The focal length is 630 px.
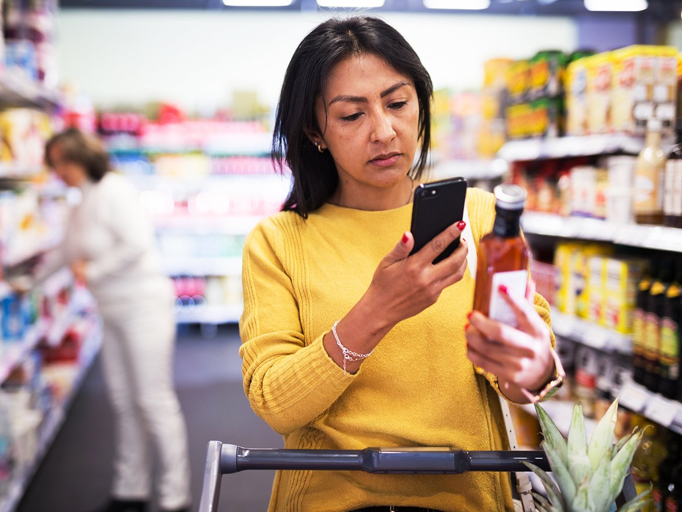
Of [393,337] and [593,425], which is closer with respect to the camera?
[393,337]

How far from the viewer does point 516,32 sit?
7808 millimetres

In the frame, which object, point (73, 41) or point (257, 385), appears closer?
point (257, 385)

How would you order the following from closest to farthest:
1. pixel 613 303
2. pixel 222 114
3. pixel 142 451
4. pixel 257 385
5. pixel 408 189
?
pixel 257 385, pixel 408 189, pixel 613 303, pixel 142 451, pixel 222 114

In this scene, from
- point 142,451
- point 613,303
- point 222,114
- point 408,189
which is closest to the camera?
point 408,189

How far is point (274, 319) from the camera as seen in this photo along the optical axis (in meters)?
1.32

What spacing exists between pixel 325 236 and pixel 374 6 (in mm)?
5818

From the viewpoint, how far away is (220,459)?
117 centimetres

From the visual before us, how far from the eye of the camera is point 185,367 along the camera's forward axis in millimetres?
5583

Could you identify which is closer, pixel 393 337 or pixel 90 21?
pixel 393 337

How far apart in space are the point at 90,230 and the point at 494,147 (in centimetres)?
226

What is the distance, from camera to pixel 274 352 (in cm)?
127

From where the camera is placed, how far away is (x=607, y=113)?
248cm

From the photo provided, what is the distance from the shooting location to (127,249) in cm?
316

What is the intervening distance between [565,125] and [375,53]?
5.98 feet

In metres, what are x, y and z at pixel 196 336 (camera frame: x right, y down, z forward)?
(-1.55, 0.86, 6.76)

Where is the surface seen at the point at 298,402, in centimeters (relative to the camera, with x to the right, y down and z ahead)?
(-8, 28, 120)

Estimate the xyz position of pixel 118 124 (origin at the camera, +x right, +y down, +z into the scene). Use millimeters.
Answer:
(-2318, -1374, 6567)

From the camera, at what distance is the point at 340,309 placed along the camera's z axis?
4.38 feet

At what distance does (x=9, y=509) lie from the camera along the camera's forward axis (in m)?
2.90

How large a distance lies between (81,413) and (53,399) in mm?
461

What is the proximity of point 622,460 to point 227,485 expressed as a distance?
2716mm

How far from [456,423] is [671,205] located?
3.78ft
